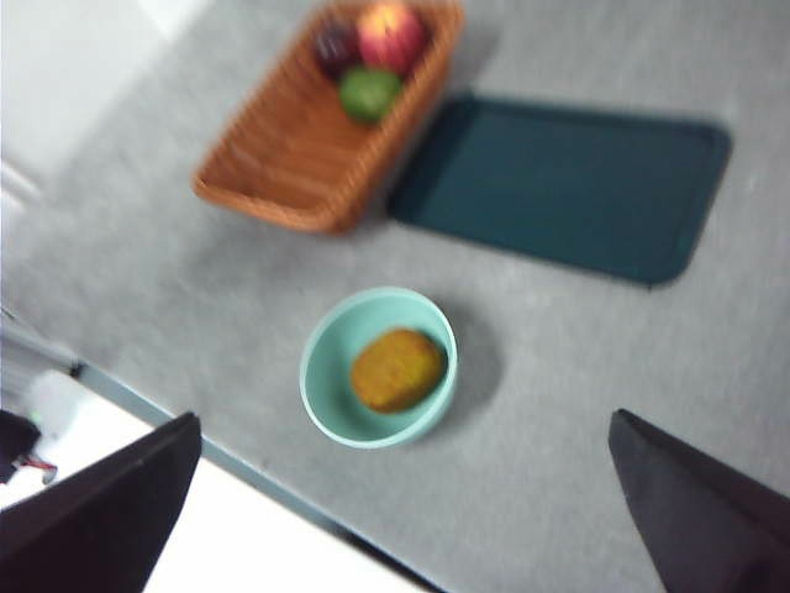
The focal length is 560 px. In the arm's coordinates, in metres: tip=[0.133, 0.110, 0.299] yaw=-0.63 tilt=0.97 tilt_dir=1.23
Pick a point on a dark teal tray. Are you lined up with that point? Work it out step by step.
Dark teal tray: at (601, 192)
Spot straight below the gripper: (575, 563)
Offset right in the picture ≈ 0.063 m
Offset up in the picture ≈ 0.275 m
Picture right, in the arm's axes = (cos(yaw), sin(yaw)) = (cos(-0.63), sin(-0.63)) = (0.808, -0.589)
Picture up, in the arm's axes = (-sin(yaw), cos(yaw)) = (0.589, 0.808)
Move = offset right · picture right + offset up · picture up = 0.063 · (0.808, -0.589) + 0.275 · (0.589, 0.808) = (0.213, 0.185) m
Goal = tip + move = (0.133, 0.110) + (0.213, 0.185) = (0.346, 0.295) m
Distance to move = √(0.213² + 0.185²) = 0.282 m
Lined up (within 0.02 m)? 0.282 ≥ 0.02, so no
